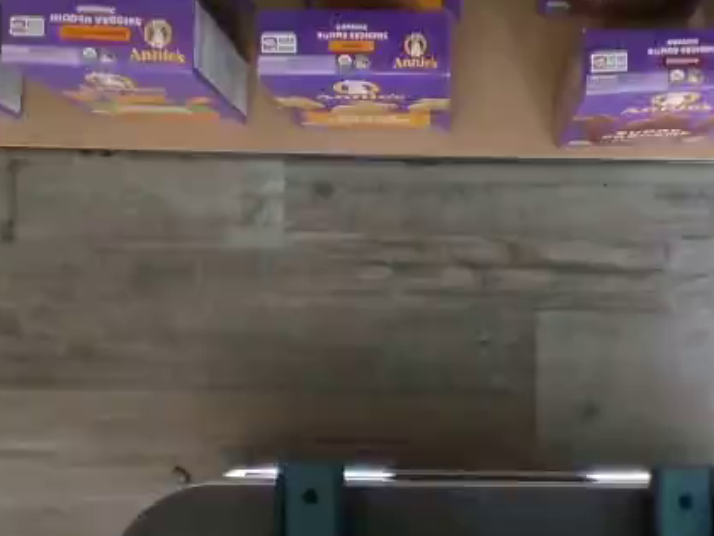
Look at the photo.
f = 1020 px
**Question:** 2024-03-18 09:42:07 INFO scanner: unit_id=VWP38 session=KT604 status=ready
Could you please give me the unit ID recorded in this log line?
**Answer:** VWP38

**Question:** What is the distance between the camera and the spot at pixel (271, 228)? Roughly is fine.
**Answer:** 1015 millimetres.

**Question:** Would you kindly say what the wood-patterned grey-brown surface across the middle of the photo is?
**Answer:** It looks like a floor with a wood-plank pattern.

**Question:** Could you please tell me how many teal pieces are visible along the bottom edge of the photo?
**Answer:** There are two teal pieces along the bottom edge.

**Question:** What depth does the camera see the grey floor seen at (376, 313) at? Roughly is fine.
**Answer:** 1000 millimetres.

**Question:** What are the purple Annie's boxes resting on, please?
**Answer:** A tan shelf

